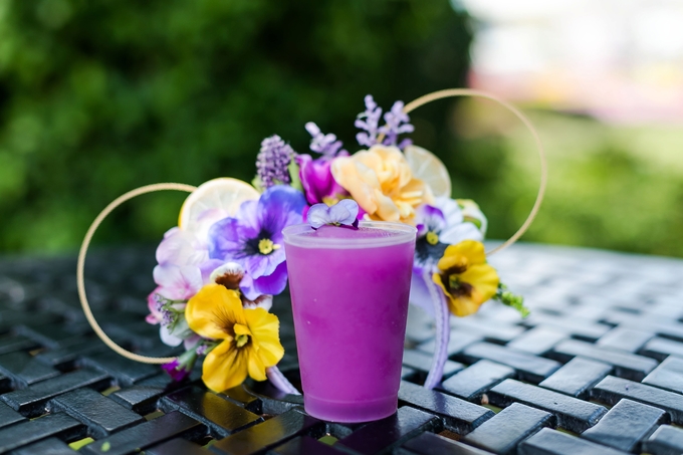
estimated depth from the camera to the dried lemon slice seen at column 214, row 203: 59.5 centimeters.
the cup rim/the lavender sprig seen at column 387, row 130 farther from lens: The lavender sprig.
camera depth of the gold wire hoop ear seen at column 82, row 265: 62.3 centimeters.
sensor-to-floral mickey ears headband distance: 56.7 centimeters.
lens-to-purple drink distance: 52.0 centimeters.
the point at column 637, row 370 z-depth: 59.7 centimeters.
